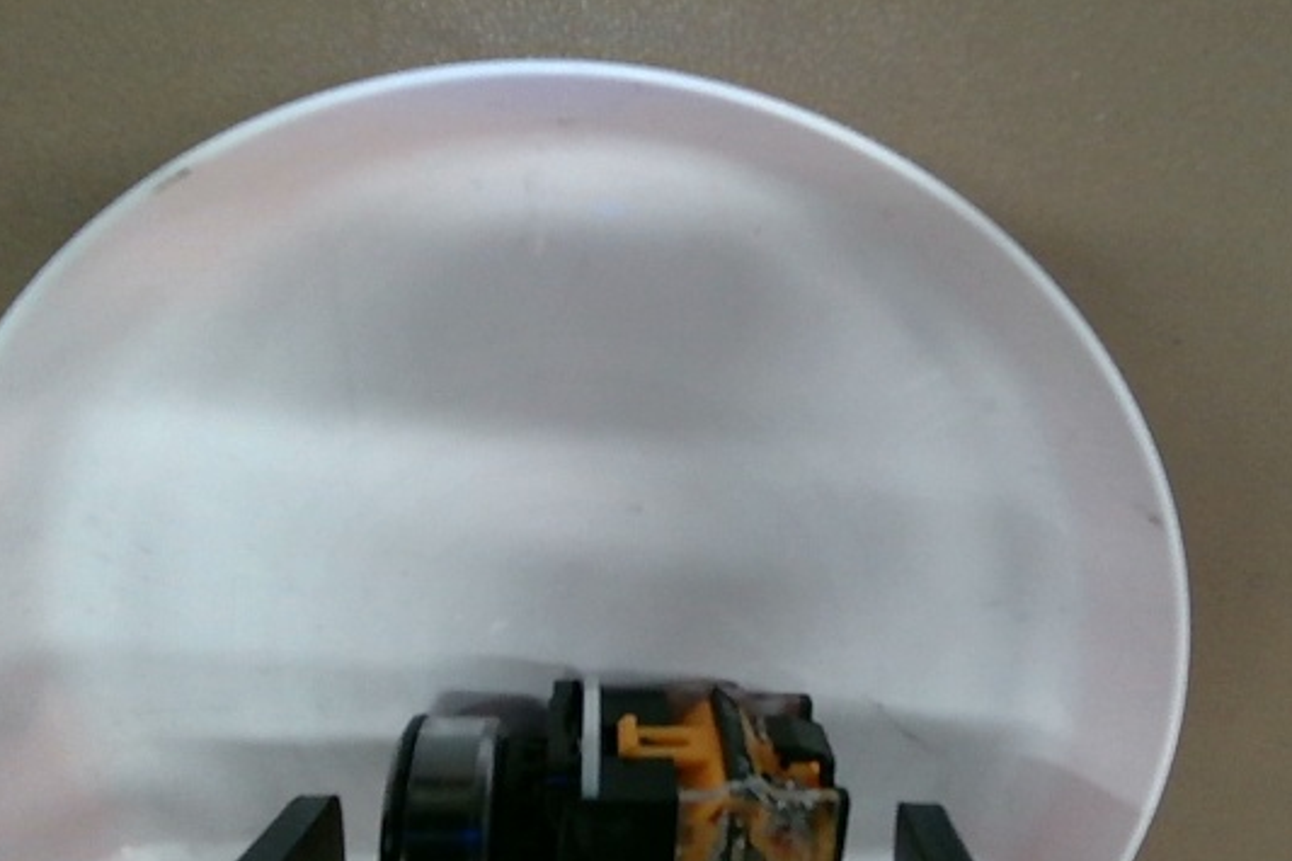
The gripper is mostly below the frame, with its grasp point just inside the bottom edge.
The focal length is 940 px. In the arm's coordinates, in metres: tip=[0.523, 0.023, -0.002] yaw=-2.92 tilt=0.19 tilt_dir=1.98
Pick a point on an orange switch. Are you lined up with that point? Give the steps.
Orange switch: pixel (636, 845)
Going straight down, the gripper lands at: (627, 825)
Gap right in the image ≈ 0.002 m
Gap up in the image ≈ 0.016 m, after correcting for the viewing angle (in raw pixels, the point is below the landing spot)
Image right, in the arm's axes = (cos(yaw), sin(yaw)) = (cos(-2.92), sin(-2.92)) = (-0.976, -0.220)
Image up, in the arm's axes = (-sin(yaw), cos(yaw)) = (0.220, -0.976)
Move = gap right × image right + gap up × image up = 0.002 × (-0.976, -0.220) + 0.016 × (0.220, -0.976) = (0.002, -0.016) m
Goal = tip + move = (0.523, 0.023) + (0.002, -0.016) = (0.525, 0.007) m
Distance to move = √(0.002² + (-0.016)²) = 0.016 m
Lined up (within 0.02 m)? 0.016 < 0.02, so yes
